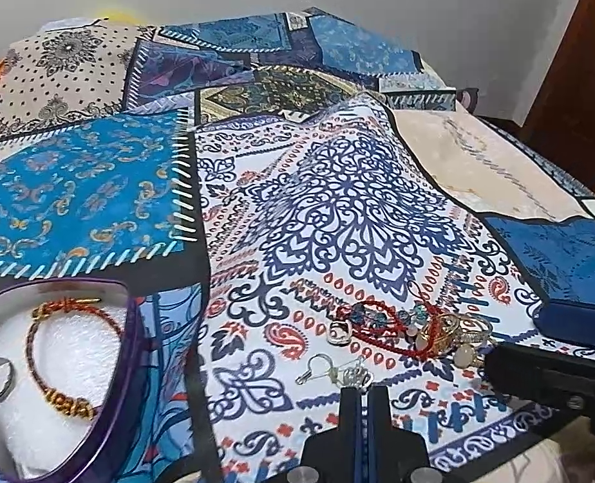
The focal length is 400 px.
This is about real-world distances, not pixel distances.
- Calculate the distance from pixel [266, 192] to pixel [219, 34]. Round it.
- 58 centimeters
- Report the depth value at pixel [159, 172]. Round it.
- 27 centimeters
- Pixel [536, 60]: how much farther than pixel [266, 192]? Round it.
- 150 centimeters
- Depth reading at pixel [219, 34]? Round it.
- 68 centimeters
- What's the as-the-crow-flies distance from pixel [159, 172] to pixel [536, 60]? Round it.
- 225 centimeters
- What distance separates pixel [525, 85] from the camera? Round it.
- 187 centimeters
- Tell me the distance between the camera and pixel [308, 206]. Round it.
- 20 centimeters
